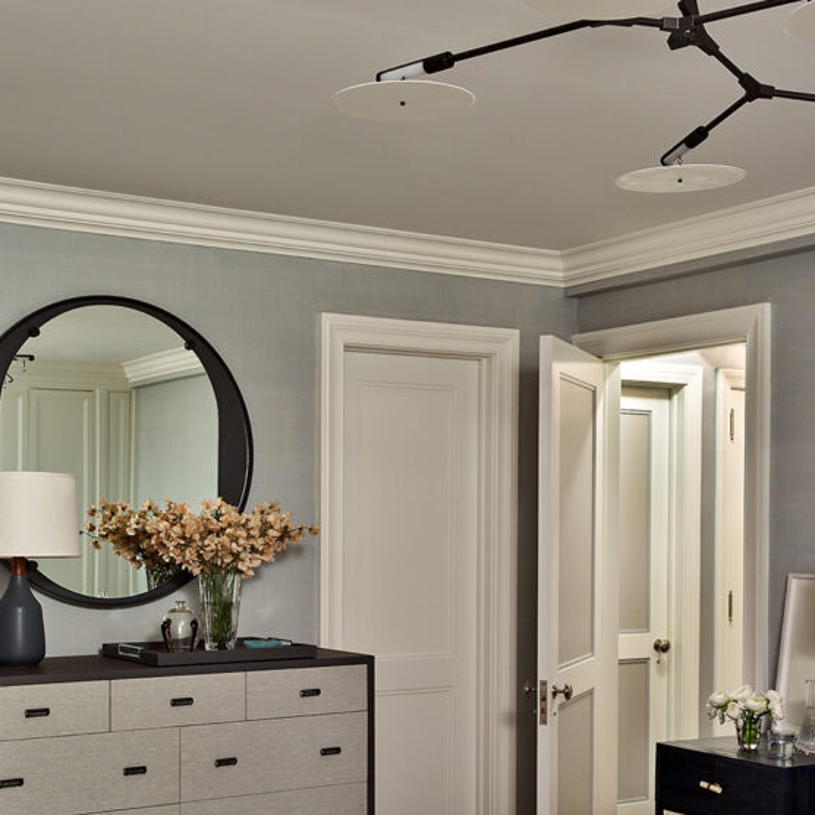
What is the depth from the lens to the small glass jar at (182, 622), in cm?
427.7
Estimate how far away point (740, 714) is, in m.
4.250
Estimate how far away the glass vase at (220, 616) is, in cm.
437.1
